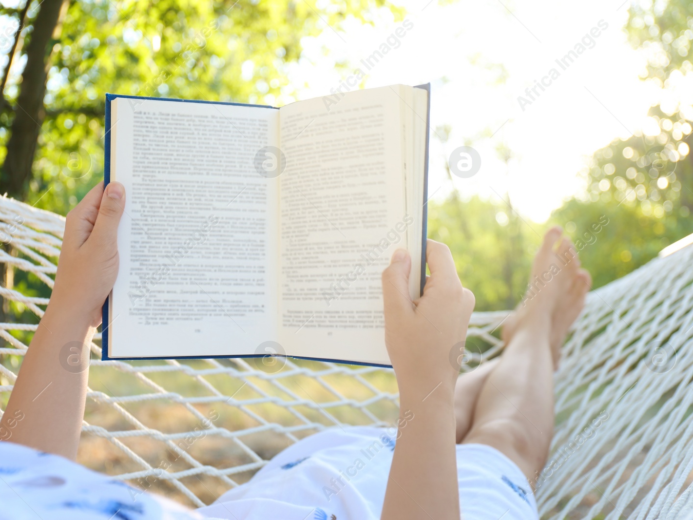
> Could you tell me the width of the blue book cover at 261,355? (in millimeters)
About 253 mm.
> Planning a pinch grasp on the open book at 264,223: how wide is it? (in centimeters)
About 25.4 cm.
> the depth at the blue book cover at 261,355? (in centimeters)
About 47.0 cm.
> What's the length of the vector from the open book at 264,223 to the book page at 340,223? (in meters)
About 0.069 m.
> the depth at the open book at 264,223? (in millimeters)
About 482 mm.
